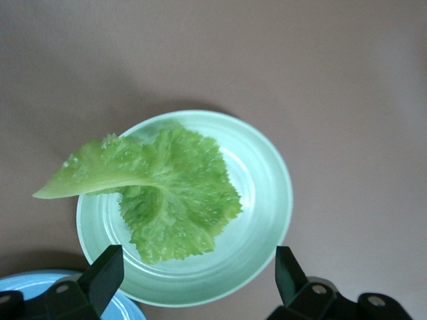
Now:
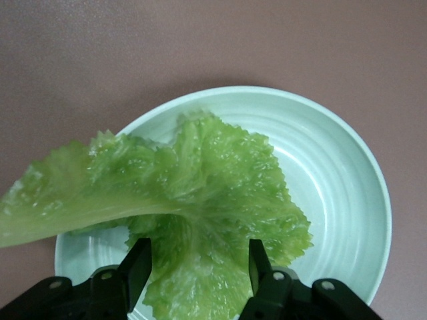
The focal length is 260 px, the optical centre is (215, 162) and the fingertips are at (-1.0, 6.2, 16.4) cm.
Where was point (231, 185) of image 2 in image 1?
[190, 169]
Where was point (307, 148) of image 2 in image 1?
[241, 148]
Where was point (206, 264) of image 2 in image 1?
[171, 218]
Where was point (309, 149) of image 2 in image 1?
[243, 149]
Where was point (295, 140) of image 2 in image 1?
[234, 143]
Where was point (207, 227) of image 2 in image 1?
[173, 195]
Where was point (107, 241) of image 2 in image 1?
[107, 202]
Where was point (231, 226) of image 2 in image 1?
[188, 196]
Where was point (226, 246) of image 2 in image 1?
[185, 208]
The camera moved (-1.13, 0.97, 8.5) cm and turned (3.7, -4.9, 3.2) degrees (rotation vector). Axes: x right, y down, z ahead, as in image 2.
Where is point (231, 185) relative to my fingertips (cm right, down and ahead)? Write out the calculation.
In image 1: (190, 169)
Lens distortion: small
With the camera's turn undone = (190, 169) rotated by (-3.7, 4.9, -3.2) degrees = (213, 187)
Shift in x = 213 - 231 = -18 px
Pixels from centre = 213 - 215 = -2 px
Depth = (focal length × move right - pixels from centre × move ahead) / shift = (260 × (-1.13) - (-2) × 8.5) / (-18) = (-293.8 - (-17)) / (-18) = -276.8 / (-18) = 15.4 cm
Right of the camera = (x - centre x) × depth / focal length = (231 - 215) × 15.4 / 260 = 0.9 cm
Down from the camera = (y - centre y) × depth / focal length = (185 - 162) × 15.4 / 260 = 1.4 cm
From the fingertips = (right, down, depth) - fingertips = (0.9, 1.4, 15.4) - (-1.0, 6.2, 16.4) = (1.9, -4.8, -1.0) cm
Between the fingers? no
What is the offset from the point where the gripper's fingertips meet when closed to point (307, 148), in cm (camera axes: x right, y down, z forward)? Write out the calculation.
In image 1: (241, 148)
Lens distortion: small
With the camera's turn undone = (241, 148) rotated by (-3.7, 4.9, -3.2) degrees = (263, 163)
Shift in x = 263 - 307 = -44 px
Pixels from centre = 263 - 215 = 48 px
Depth = (focal length × move right - pixels from centre × move ahead) / shift = (260 × (-1.13) - 48 × 8.5) / (-44) = (-293.8 - 408) / (-44) = -701.8 / (-44) = 15.9 cm
Right of the camera = (x - centre x) × depth / focal length = (307 - 215) × 15.9 / 260 = 5.6 cm
Down from the camera = (y - centre y) × depth / focal length = (148 - 162) × 15.9 / 260 = -0.9 cm
From the fingertips = (right, down, depth) - fingertips = (5.6, -0.9, 15.9) - (-1.0, 6.2, 16.4) = (6.6, -7.1, -0.5) cm
Between the fingers? no
